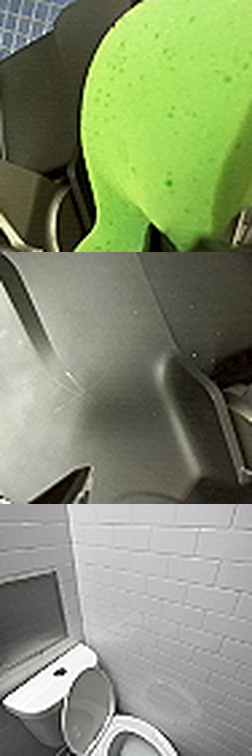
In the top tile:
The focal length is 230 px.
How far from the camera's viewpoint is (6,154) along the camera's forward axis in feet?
1.443

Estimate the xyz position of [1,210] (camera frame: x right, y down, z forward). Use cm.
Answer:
(-11.6, 7.9, 21.9)

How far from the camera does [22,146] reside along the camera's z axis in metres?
0.428

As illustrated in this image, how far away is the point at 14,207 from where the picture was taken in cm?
22.8

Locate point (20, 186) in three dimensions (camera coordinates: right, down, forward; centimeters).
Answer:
(-10.7, 6.1, 23.8)

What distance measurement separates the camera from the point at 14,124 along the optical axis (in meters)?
0.436

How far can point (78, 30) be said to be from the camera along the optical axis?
13.95 inches

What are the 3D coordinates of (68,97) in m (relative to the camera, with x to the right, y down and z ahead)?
(-0.097, -0.048, 0.398)

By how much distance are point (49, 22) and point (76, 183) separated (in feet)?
1.851

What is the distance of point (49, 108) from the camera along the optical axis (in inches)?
16.18

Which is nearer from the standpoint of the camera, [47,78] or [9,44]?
[47,78]

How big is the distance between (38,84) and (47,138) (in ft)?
0.319

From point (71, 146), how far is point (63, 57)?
0.472 ft

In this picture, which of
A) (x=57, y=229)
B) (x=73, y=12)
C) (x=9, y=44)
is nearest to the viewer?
(x=57, y=229)

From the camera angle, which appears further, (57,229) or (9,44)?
(9,44)

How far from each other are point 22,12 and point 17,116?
17.45 inches

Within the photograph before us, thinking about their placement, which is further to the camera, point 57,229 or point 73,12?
point 73,12

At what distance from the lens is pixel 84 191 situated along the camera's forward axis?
0.281m

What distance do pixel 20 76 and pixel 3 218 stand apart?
29.4 cm

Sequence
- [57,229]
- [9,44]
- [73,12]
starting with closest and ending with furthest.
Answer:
[57,229] < [73,12] < [9,44]

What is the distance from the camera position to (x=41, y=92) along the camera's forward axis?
1.372 ft

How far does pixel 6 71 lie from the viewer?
0.451 m

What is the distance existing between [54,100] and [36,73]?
0.065 metres
